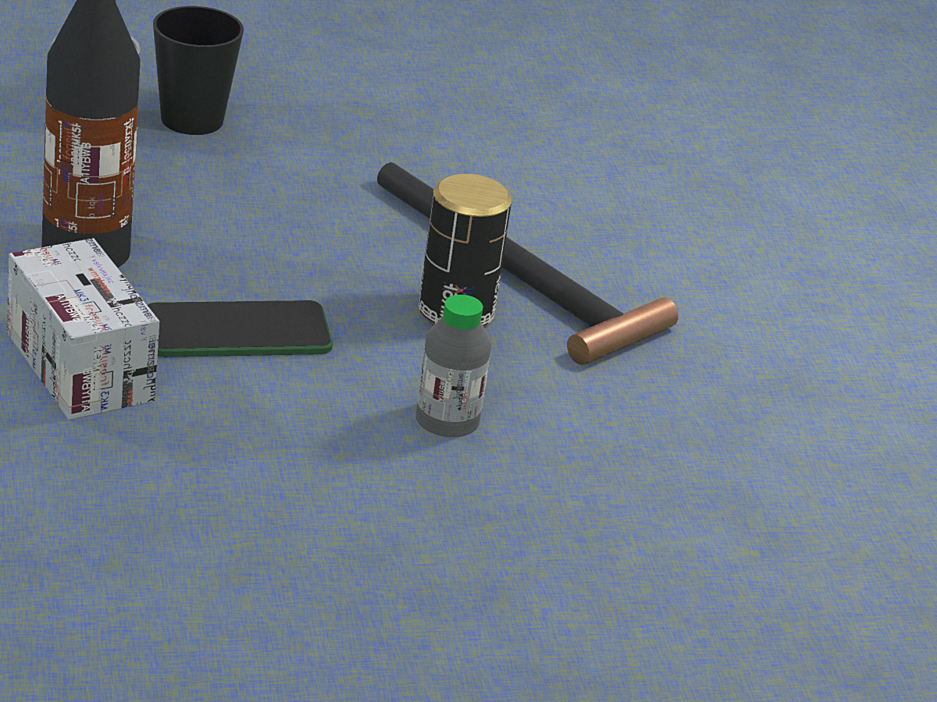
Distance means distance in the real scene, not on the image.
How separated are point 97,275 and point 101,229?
0.132 meters

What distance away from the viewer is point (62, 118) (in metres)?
2.007

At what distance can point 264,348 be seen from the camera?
200.8cm

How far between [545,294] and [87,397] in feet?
1.440

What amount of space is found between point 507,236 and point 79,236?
39.8 cm

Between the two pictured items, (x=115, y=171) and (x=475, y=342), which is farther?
(x=115, y=171)

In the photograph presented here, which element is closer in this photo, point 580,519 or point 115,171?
point 580,519

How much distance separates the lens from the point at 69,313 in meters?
1.889

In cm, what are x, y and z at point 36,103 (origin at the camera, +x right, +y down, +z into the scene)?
(-41.1, -23.6, 232.2)

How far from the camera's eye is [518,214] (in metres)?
2.256

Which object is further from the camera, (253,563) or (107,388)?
(107,388)

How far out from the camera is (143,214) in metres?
2.176

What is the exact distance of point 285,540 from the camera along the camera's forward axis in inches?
71.37

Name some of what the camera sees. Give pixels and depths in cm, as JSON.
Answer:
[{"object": "box", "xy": [82, 327], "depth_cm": 187.5}, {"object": "bottle", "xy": [454, 370], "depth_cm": 191.2}]

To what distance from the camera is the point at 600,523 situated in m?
1.877

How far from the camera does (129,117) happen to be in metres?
2.022

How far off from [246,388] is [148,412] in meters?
0.087

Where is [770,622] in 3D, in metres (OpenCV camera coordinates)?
(0.223, 0.200, 1.802)
